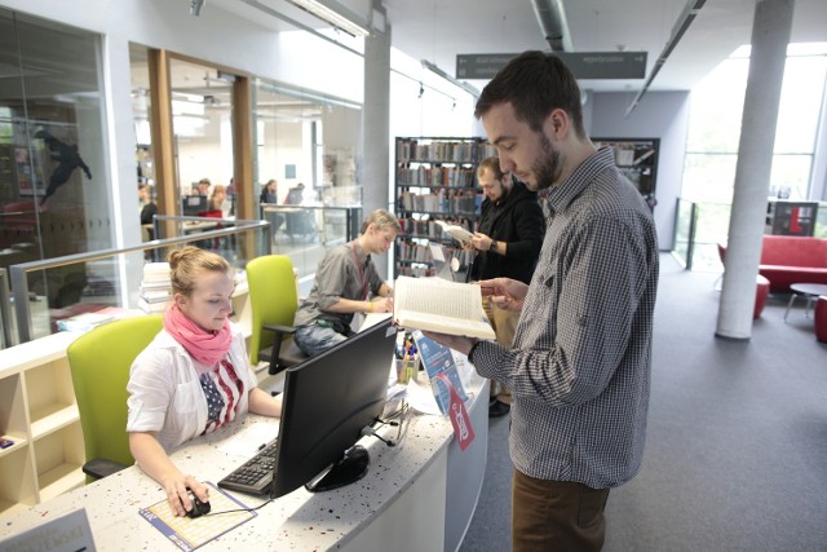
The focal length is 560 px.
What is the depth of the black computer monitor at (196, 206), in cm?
685.0
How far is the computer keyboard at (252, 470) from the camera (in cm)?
157.8
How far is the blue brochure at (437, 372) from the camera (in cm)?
190.9
